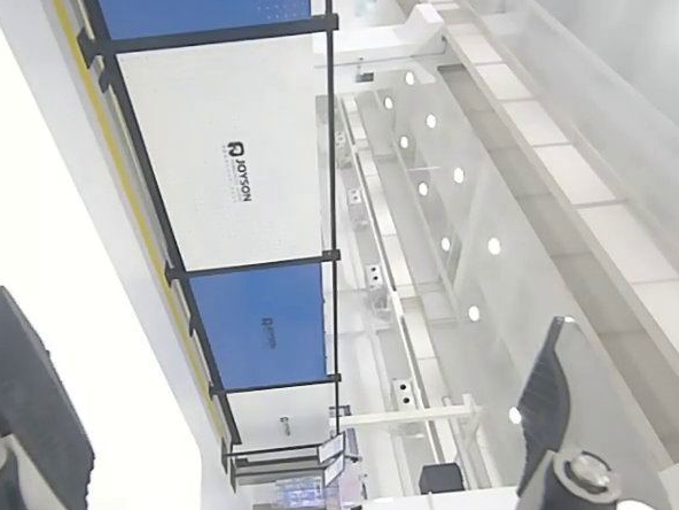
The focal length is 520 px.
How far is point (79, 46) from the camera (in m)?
2.14
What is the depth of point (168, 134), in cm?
244.0
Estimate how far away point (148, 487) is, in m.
0.70
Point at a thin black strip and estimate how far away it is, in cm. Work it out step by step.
Location: (313, 24)
Edges: (93, 49), (338, 21)
Size in pixels = sqrt((338 - 93)**2 + (49 - 21)**2) = 247 px
True size ~ 100.8 cm
Distance = focal length * true size / size in pixels = 520 * 100.8 / 247 = 212.2 cm
